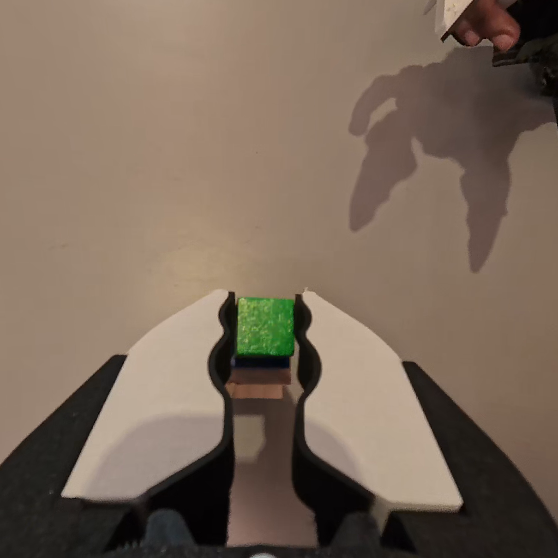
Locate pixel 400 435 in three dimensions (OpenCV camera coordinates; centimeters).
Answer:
(2.4, 3.2, 7.2)

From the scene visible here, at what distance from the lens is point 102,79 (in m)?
0.29

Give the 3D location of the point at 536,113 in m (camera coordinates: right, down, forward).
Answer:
(0.224, -0.139, 0.353)

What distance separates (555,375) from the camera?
29.0 cm

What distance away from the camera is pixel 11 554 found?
0.159 feet

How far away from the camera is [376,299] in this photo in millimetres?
281

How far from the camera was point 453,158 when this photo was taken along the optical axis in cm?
32.6

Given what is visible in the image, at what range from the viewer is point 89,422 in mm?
71

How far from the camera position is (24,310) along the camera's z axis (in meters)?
0.24

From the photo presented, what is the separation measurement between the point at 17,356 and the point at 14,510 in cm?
21.4

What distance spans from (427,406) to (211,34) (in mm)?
332

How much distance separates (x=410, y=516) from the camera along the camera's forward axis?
5.7cm

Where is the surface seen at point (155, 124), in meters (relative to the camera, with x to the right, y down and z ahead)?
(-0.091, -0.110, 0.288)

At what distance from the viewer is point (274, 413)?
0.805 feet
